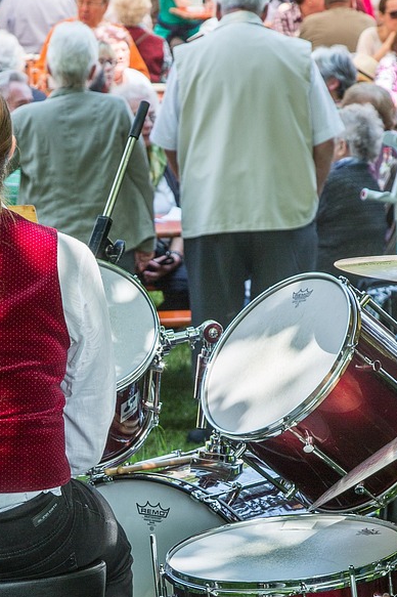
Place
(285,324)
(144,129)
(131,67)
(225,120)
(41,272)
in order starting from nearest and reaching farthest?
(41,272)
(285,324)
(225,120)
(144,129)
(131,67)

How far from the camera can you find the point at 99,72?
525 inches

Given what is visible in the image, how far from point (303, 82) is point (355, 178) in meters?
1.41

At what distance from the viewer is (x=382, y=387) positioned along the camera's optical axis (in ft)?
21.5

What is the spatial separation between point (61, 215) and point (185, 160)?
1.79 ft

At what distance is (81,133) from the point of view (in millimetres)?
11325

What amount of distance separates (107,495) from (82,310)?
5.67 ft

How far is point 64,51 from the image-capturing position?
11.2 m

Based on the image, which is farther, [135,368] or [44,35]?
[44,35]

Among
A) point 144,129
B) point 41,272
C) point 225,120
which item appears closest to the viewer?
point 41,272

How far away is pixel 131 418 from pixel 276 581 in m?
1.66

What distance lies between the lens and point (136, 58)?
18449 millimetres

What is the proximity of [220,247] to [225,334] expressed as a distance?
13.4 feet

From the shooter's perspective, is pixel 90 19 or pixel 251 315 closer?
pixel 251 315

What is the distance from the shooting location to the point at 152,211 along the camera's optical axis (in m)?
12.0

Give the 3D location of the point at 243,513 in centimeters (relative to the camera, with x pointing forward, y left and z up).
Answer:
(688, -11, -52)

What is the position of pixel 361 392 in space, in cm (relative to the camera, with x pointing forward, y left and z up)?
(650, -37, -22)

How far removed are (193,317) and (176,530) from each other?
187 inches

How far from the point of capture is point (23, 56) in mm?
15932

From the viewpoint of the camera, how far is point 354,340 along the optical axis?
6.48 m

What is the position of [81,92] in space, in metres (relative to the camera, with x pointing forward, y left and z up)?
(11.47, 0.47, 0.83)

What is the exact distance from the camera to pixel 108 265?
7.53 m
